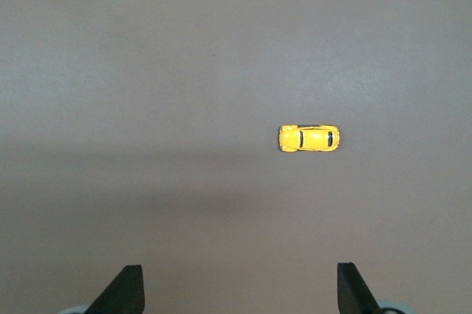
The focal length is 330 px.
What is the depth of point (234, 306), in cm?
63.9
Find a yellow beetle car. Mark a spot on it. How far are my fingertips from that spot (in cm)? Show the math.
Where the fingertips would meet: at (241, 268), depth ≈ 16.4 cm
Yellow beetle car: at (310, 138), depth ≈ 55.5 cm
Ahead = object depth - fingertip depth = 55.5 - 16.4 = 39.1 cm
Right of the fingertips ≈ 9.1 cm
Down from the fingertips ≈ -7.7 cm
Total distance = √(ahead² + right² + down²) = √(39.1² + 9.1² + (-7.7)²) = 40.9 cm
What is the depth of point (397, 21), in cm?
56.7
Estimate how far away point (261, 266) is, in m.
0.628
